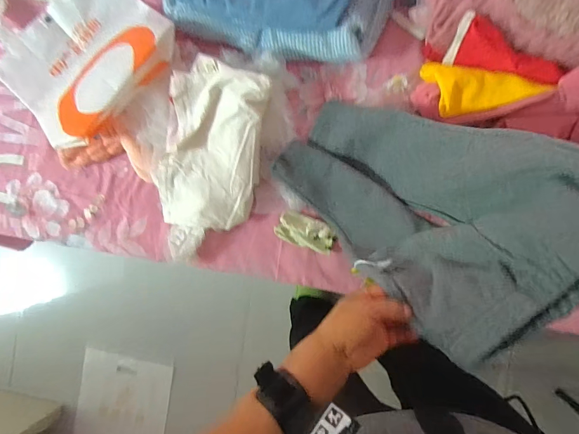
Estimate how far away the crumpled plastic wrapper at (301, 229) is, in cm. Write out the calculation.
Endpoints: (274, 226), (334, 246)
Real size ~ 12.0 cm
Size in pixels = sqrt((334 - 274)**2 + (246 - 226)**2) = 63 px
Focal length ~ 370 px
Distance = focal length * real size / size in pixels = 370 * 12.0 / 63 = 70.5 cm
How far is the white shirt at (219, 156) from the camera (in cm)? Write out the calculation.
Endpoints: (214, 57), (173, 260)
Real size ~ 38.3 cm
Size in pixels = sqrt((214 - 173)**2 + (260 - 57)**2) = 207 px
Distance = focal length * real size / size in pixels = 370 * 38.3 / 207 = 68.5 cm
